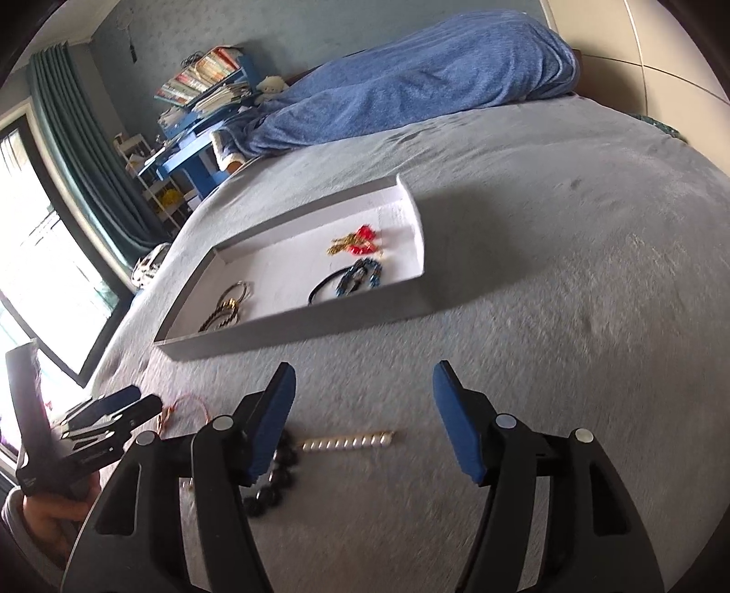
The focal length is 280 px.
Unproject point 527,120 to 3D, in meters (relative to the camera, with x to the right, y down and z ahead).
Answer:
(0.375, -0.406, 0.457)

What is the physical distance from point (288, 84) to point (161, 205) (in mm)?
1310

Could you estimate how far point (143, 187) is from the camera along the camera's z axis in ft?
5.02

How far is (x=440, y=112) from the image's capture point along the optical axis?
27.93 inches

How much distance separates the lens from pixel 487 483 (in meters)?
0.06

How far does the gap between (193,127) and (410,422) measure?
5.447 feet

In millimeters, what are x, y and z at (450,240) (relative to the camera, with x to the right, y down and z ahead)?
(82, -55, 248)

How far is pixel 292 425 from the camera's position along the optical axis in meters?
0.17

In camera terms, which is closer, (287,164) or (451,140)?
(451,140)

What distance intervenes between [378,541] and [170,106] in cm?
232.0

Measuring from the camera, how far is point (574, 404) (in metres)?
0.11

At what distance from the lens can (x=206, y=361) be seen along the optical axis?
9.86 inches

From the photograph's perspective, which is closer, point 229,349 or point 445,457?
point 445,457

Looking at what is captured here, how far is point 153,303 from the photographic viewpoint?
0.40 metres

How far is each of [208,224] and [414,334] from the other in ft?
2.02

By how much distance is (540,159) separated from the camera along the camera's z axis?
12.09 inches

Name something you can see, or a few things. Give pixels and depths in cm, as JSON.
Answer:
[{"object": "black beads", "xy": [274, 484], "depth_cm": 13.4}, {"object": "pearl bar", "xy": [347, 441], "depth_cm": 14.7}]

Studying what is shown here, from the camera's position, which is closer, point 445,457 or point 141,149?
point 445,457
